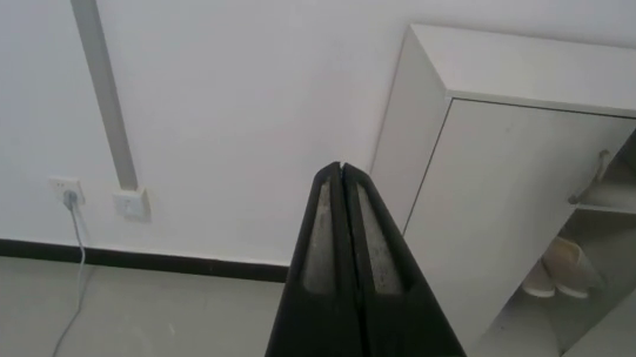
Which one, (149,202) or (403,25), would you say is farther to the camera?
(149,202)

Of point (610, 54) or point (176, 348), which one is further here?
point (176, 348)

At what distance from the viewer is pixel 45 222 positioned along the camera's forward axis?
2.966ft

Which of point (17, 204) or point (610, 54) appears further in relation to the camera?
point (17, 204)

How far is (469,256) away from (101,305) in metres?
0.84

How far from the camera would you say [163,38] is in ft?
2.06

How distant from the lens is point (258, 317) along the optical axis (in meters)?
0.93

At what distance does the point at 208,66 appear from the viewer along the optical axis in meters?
0.66

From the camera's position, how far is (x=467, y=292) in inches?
24.86

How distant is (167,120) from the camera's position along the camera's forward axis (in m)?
0.72

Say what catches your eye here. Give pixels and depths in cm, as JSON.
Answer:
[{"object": "white cabinet", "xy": [523, 53], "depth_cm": 53.5}]

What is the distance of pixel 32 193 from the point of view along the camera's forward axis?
2.775 feet

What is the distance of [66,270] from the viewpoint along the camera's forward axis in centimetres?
96.8

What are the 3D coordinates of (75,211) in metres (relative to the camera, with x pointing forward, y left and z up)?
(0.876, 0.564, -0.078)

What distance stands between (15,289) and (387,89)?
99.4 cm

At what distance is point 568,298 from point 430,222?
517 mm

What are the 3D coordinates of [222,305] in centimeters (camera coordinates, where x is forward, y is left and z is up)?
(94.0, 23.8, -31.6)

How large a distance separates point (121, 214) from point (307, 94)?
1.729 ft
